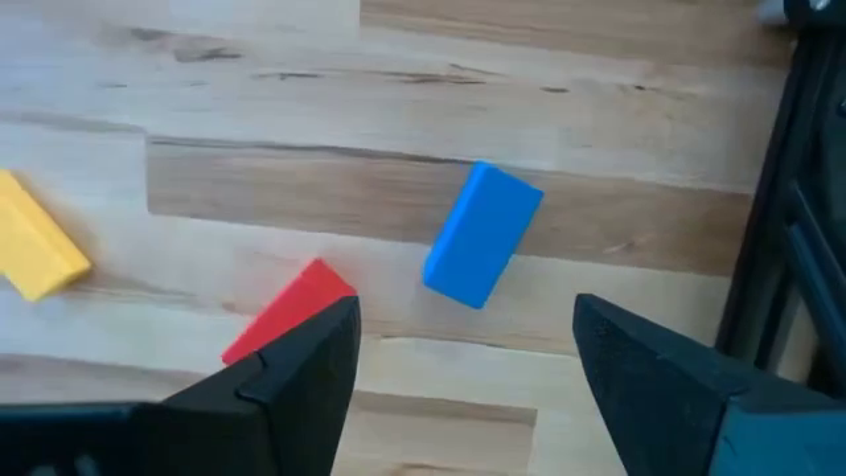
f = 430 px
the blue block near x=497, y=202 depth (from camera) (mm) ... 186
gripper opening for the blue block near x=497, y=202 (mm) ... 32
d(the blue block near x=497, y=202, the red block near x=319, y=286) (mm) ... 98
